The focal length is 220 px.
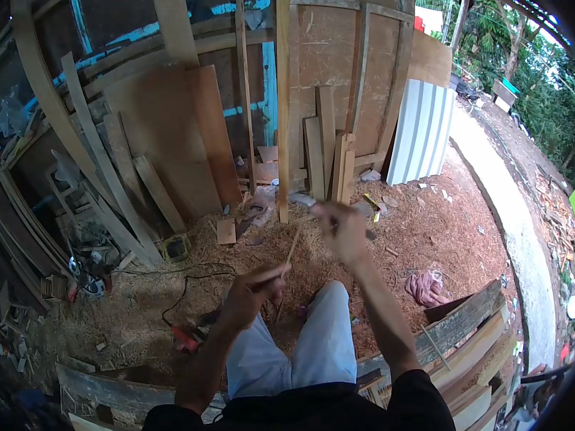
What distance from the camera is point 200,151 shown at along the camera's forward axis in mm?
938

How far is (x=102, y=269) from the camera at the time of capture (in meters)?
0.991

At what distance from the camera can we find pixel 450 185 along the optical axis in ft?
5.452

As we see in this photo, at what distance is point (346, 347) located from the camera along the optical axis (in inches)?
20.06

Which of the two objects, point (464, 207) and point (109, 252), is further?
point (464, 207)

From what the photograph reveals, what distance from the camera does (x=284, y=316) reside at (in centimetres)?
106.7

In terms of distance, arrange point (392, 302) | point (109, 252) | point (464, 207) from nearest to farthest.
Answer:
point (392, 302), point (109, 252), point (464, 207)

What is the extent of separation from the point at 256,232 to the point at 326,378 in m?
0.955

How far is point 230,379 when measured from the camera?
435mm

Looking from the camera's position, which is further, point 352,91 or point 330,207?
point 352,91

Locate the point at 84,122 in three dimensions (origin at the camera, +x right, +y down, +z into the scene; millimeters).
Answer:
(-902, -412, 601)

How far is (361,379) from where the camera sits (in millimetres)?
508

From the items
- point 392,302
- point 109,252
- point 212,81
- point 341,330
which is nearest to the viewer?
point 392,302

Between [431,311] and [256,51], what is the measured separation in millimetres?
1760

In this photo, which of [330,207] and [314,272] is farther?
[314,272]

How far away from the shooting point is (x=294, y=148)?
3.853 feet

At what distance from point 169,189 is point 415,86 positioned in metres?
1.634

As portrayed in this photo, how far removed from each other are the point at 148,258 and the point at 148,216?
24.6cm

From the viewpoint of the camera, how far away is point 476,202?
1.600 meters

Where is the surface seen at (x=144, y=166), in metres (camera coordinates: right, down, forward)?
(-0.668, -0.227, 0.864)

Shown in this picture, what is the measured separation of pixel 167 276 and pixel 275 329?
0.648 metres

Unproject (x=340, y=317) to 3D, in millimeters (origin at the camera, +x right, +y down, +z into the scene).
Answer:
(164, 307, 598)

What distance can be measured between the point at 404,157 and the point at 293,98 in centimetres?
96.4
